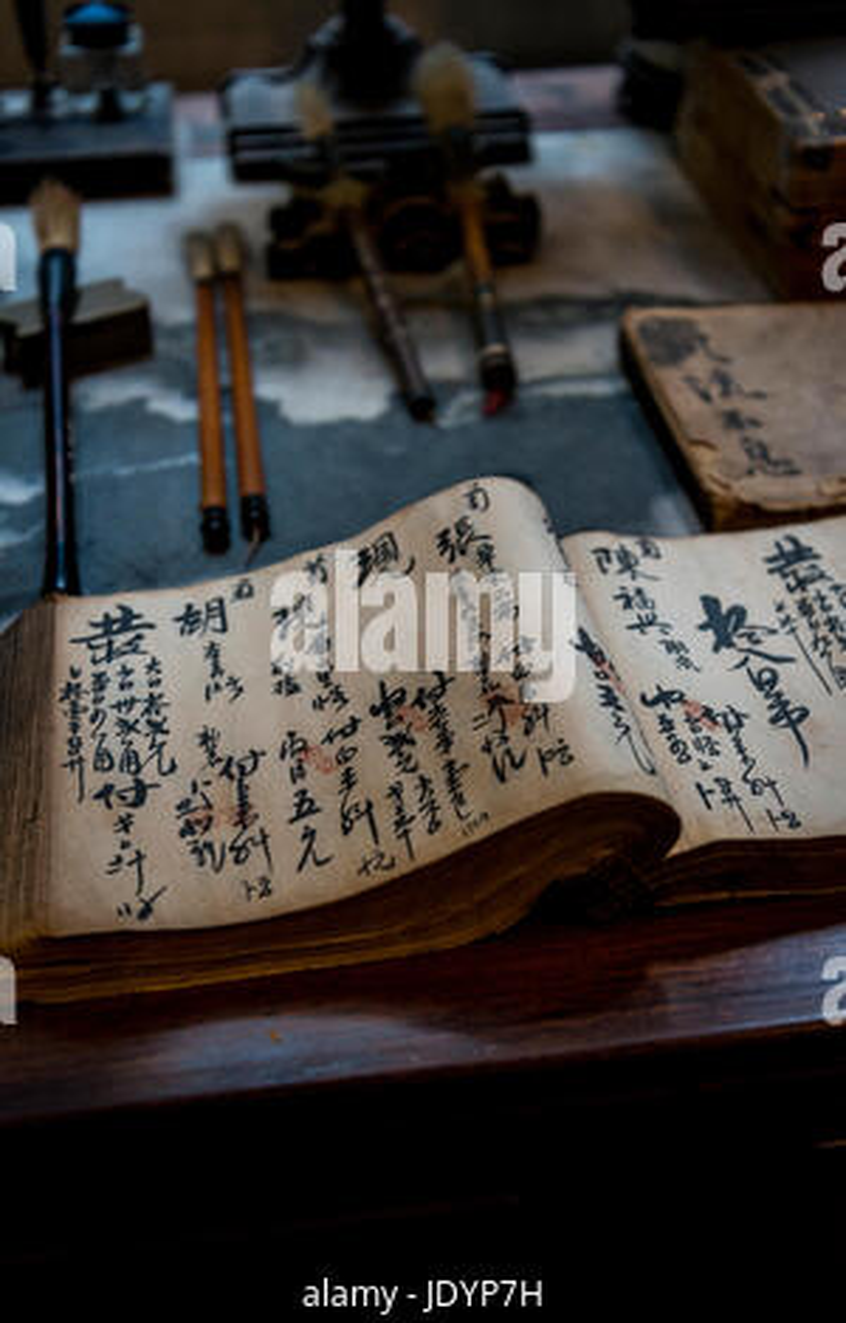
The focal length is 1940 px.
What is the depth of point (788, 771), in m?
0.671
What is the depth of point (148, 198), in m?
1.122
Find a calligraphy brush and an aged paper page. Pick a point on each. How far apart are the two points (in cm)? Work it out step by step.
Calligraphy brush: at (57, 376), depth ≈ 88.8 cm
Aged paper page: at (308, 746), depth ≈ 68.2 cm
Difference in the image plane ≈ 20.5 cm
Depth difference = 88.8 - 68.2 = 20.6 cm
Distance = sqrt(difference in the image plane^2 + depth difference^2) = sqrt(20.5^2 + 20.6^2) = 29.1 cm
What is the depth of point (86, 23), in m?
1.105
